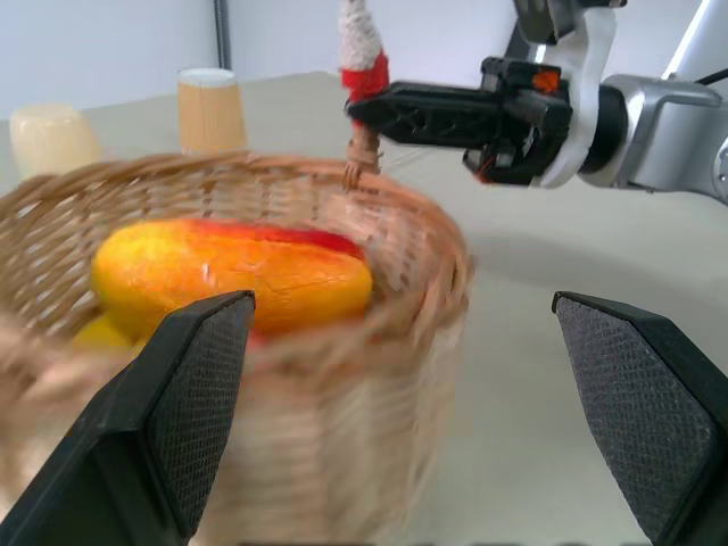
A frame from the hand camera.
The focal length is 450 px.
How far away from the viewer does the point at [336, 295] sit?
18.3 cm, roughly.

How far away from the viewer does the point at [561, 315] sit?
10.3 cm, roughly.

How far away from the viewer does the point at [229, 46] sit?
91.9 cm, roughly.

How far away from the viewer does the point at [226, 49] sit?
91.9 cm, roughly.

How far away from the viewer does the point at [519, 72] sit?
21.6 cm, roughly.

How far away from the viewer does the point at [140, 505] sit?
6.1 cm, roughly.

